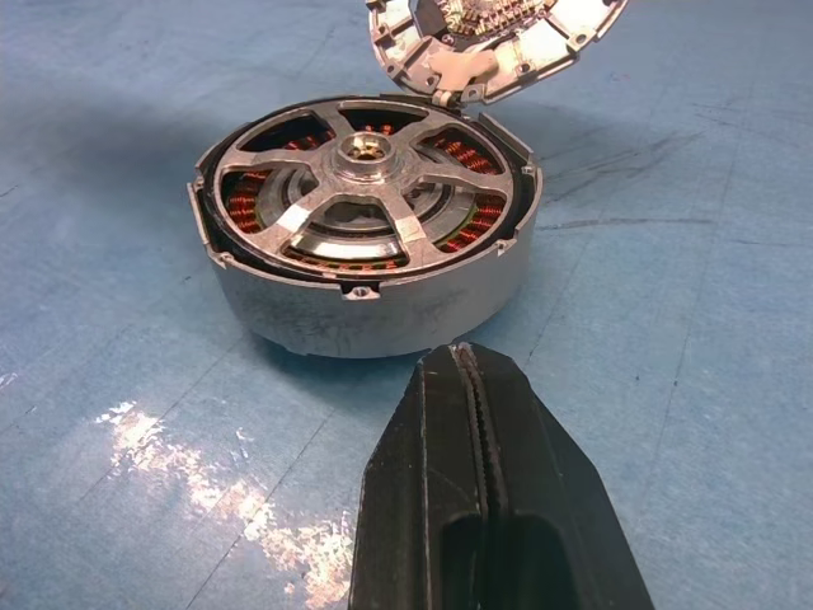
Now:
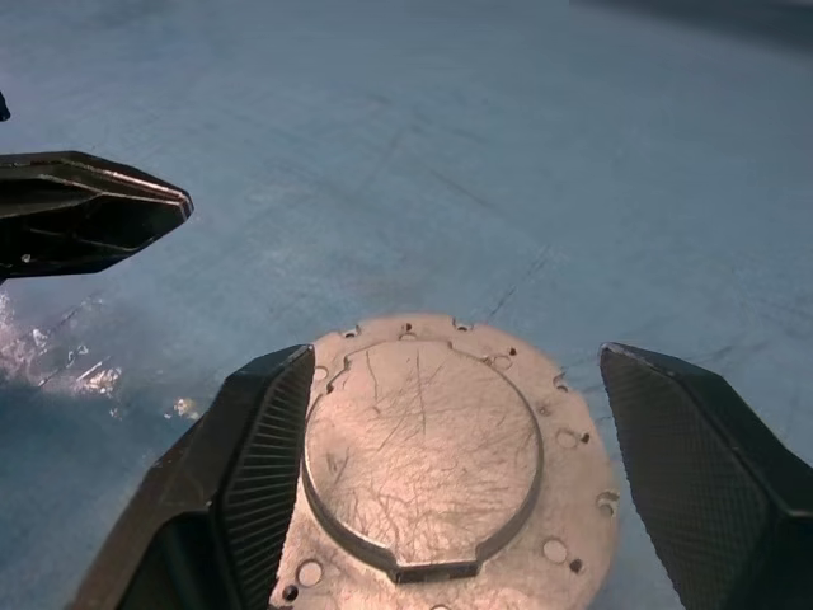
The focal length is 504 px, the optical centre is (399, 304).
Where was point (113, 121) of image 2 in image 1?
[43, 47]
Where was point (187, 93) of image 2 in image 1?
[118, 20]
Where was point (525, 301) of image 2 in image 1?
hidden
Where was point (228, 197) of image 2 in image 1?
[167, 89]
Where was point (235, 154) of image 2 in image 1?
[172, 58]
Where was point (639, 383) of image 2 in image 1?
on the gripper
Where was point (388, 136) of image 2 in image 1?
[322, 30]
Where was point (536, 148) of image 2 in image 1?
hidden
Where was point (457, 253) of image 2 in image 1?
hidden
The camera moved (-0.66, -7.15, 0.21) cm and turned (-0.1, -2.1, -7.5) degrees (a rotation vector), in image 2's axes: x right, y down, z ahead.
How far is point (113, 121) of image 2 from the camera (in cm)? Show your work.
In image 1: (43, 47)
Lens distortion: small
Corrected for the turn = (43, 47) rotated by (0.1, 2.1, 7.5) degrees = (105, 10)
Shift in y = 10 - 121 = -111 px
Pixels from centre = 10 - 304 = -294 px
Depth = (focal length · move down - pixels from centre · move ahead) / shift = (504 · (-7.15) - (-294) · 0.21) / (-111) = (-3603.6 - (-61.74)) / (-111) = -3541.86 / (-111) = 31.9 cm
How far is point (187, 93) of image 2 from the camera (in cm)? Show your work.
In image 1: (118, 20)
Lens distortion: small
Corrected for the turn = (118, 20) rotated by (0.1, 2.1, 7.5) degrees = (180, -9)
Shift in y = -9 - 93 = -102 px
Pixels from centre = -9 - 304 = -313 px
Depth = (focal length · move down - pixels from centre · move ahead) / shift = (504 · (-7.15) - (-313) · 0.21) / (-102) = (-3603.6 - (-65.73)) / (-102) = -3537.87 / (-102) = 34.7 cm
